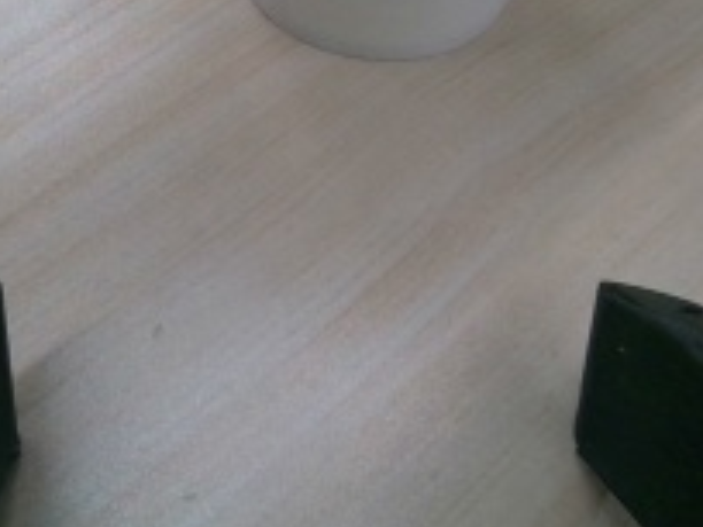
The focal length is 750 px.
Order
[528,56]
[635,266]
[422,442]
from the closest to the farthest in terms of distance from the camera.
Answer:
1. [422,442]
2. [635,266]
3. [528,56]

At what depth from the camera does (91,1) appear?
0.509 feet

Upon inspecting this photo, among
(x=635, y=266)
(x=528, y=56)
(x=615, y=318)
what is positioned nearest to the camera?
(x=615, y=318)

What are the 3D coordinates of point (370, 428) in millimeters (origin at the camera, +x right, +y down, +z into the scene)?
(3, 26, 117)

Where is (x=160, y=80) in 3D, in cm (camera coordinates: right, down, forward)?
(-3.8, -3.7, 14.7)

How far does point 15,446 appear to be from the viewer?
0.102 metres

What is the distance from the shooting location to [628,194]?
14.8cm

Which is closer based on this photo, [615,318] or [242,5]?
[615,318]

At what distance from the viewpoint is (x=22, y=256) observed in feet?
0.405

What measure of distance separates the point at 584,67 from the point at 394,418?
3.48 inches

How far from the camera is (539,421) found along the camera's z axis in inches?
4.77

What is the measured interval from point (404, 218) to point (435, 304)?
18 mm

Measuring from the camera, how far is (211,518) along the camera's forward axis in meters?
0.106

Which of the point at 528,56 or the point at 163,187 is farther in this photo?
the point at 528,56

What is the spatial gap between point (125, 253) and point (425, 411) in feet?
0.187

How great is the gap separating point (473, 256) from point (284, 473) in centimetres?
5.1

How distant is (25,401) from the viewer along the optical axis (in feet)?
0.366

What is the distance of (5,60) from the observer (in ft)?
0.471

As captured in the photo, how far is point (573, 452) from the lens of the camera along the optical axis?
0.119m

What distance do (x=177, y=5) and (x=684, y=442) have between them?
0.127 metres

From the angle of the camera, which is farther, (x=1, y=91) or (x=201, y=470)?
(x=1, y=91)

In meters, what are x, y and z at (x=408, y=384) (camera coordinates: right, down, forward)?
(0.009, 0.019, 0.122)

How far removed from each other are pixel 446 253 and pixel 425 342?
0.018 metres
